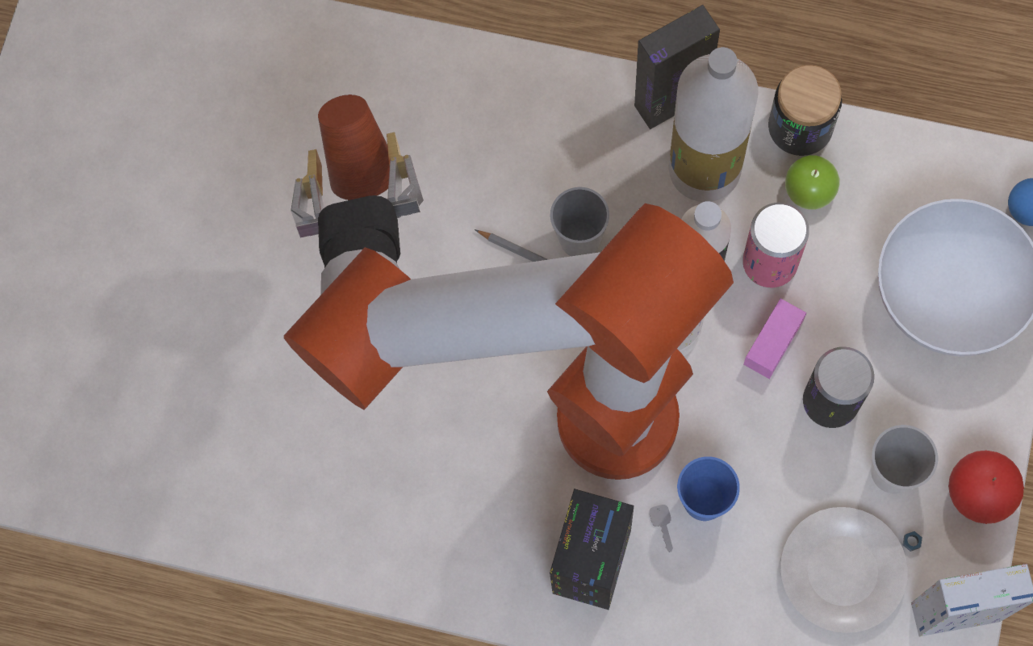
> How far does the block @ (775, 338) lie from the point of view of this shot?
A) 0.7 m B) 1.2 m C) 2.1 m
C
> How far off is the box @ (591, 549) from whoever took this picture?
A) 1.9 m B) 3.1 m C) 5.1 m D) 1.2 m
A
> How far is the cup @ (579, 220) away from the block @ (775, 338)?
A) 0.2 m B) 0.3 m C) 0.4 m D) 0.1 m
B
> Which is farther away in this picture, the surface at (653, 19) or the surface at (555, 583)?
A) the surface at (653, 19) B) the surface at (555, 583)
A
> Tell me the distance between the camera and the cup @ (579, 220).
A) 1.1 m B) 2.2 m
B
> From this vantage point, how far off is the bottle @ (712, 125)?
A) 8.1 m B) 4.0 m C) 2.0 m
C
